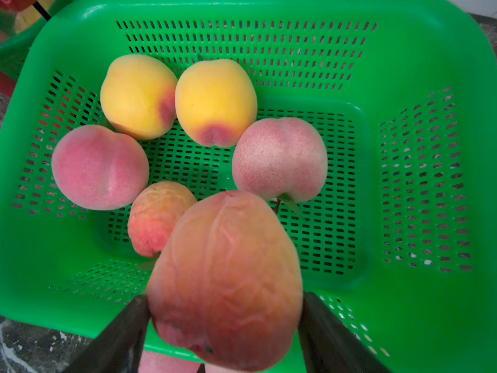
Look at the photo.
Could you tell me the side and height adjustment to line the gripper up with the peach @ (224, 258), in m? Roughly is fine. Format: JSON Use signs: + is left and up.
Answer:
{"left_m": 0.00, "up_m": 0.03}
Could you tell me the side and height adjustment to line the gripper up with the basket @ (428, 48), in m? Roughly is fine. Format: JSON Use signs: + is left and up.
Answer:
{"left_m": -0.16, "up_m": 0.10}
How far ahead along the tool axis is the basket @ (428, 48) from the TCP, in m? Roughly is fine. Format: JSON
Answer:
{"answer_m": 0.14}
Work out how far the peach @ (224, 258) is from the camera's viewpoint. Give it in m. Roughly is fine. Format: JSON
Answer:
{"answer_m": 0.08}
